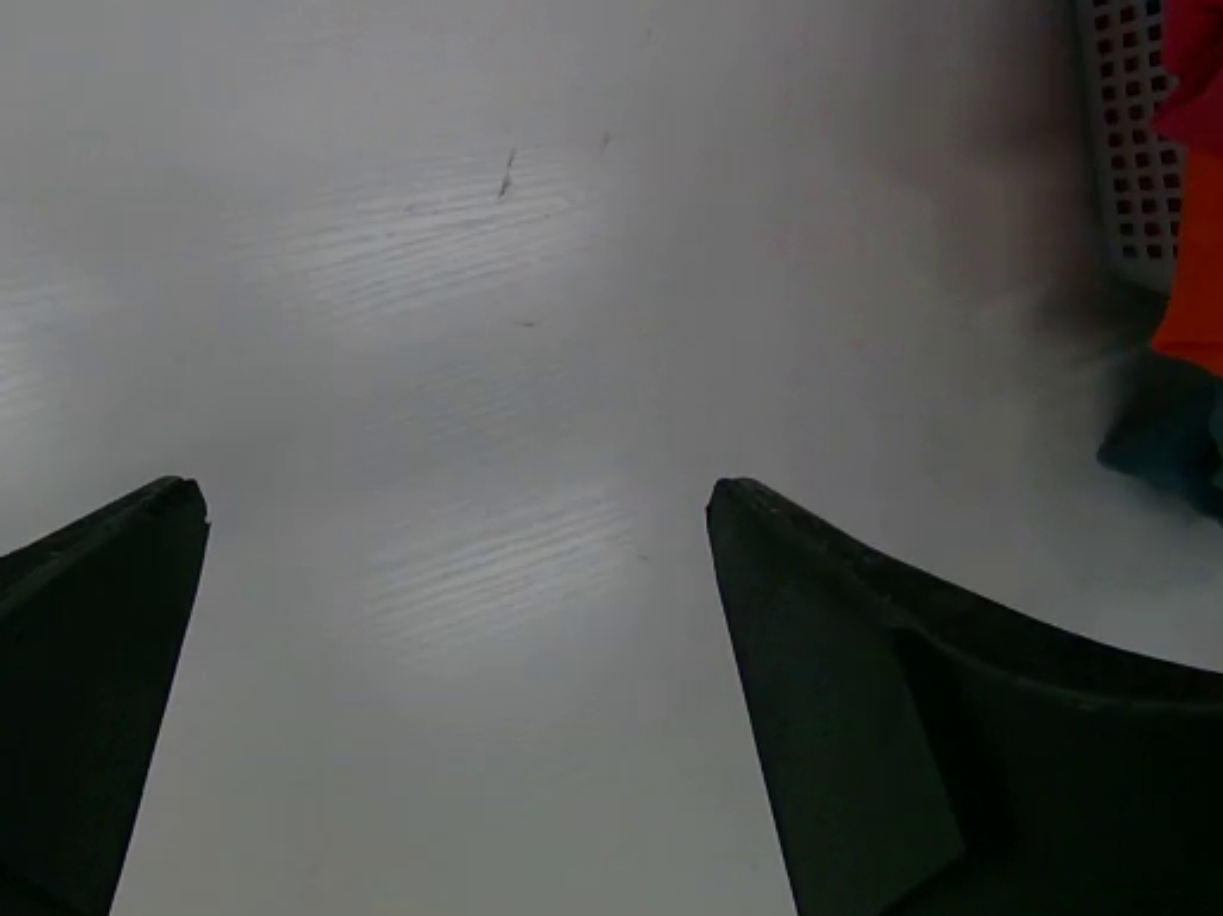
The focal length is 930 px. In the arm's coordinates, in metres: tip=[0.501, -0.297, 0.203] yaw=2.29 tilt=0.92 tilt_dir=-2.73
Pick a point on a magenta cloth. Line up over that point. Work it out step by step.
Magenta cloth: at (1202, 115)
Spot straight below the gripper: (283, 424)
Offset right in the image ≈ 0.271 m
Offset up in the image ≈ 0.098 m
Image right, in the arm's axes = (cos(yaw), sin(yaw)) = (cos(2.29), sin(2.29)) = (-0.659, 0.752)
Image up, in the arm's axes = (-sin(yaw), cos(yaw)) = (-0.752, -0.659)
Move = offset right * image right + offset up * image up = 0.271 * (-0.659, 0.752) + 0.098 * (-0.752, -0.659) = (-0.252, 0.139) m
Goal = tip + move = (0.501, -0.297) + (-0.252, 0.139) = (0.249, -0.158) m
Length of the move = sqrt((-0.252)^2 + 0.139^2) = 0.288 m
Already lined up (within 0.02 m)? 0.288 >= 0.02, so no
